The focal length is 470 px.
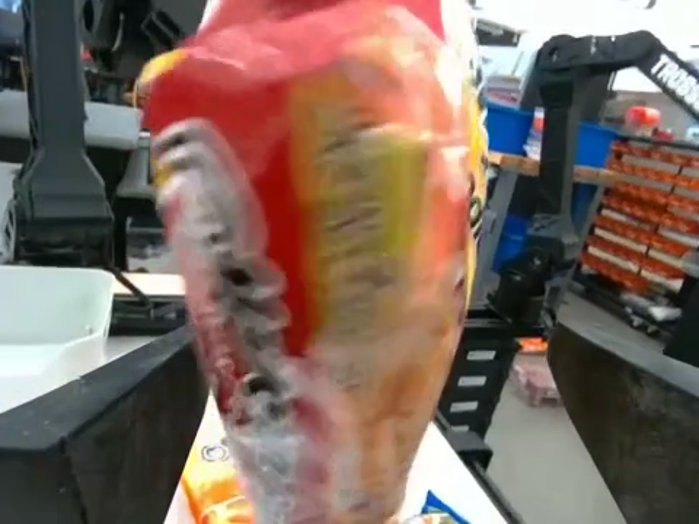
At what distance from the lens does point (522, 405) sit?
6.534 feet

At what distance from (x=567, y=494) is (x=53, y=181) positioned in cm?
168.6

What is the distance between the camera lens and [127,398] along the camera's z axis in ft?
0.23

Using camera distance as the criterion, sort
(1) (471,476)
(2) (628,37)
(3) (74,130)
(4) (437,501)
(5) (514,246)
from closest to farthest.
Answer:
(4) (437,501) → (1) (471,476) → (3) (74,130) → (2) (628,37) → (5) (514,246)

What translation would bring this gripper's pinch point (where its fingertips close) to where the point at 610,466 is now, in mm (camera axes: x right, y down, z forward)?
(41, 18, -22)

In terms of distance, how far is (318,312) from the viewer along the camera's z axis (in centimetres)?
7.0

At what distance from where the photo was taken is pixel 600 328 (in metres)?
2.78

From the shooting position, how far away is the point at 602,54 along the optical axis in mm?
558

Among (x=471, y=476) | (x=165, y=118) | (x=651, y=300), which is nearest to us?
(x=165, y=118)

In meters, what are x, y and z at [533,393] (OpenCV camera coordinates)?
(0.789, 0.565, 2.025)

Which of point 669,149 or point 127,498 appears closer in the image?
point 127,498

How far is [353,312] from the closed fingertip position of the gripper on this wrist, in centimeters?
4.2

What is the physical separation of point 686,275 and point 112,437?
130.79 inches

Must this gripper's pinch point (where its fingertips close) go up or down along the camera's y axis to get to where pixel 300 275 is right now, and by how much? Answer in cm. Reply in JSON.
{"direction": "up", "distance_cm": 1.8}

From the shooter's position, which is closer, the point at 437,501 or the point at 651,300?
the point at 437,501

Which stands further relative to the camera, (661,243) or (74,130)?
(661,243)

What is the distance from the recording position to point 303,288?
68 mm

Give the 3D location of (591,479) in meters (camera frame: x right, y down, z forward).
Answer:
(0.829, 0.745, 1.608)

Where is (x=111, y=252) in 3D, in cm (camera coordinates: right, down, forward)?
(-25.5, -1.0, 49.7)

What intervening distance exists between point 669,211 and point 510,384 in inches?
65.28

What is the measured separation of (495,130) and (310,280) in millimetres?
2246

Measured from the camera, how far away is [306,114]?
0.193 ft

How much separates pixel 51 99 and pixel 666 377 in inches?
20.09

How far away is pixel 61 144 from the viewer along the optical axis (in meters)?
0.44

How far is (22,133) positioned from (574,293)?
3349mm

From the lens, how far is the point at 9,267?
41.5 centimetres

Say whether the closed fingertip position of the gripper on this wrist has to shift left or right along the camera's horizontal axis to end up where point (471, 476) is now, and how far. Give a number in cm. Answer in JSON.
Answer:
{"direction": "right", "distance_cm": 9.2}
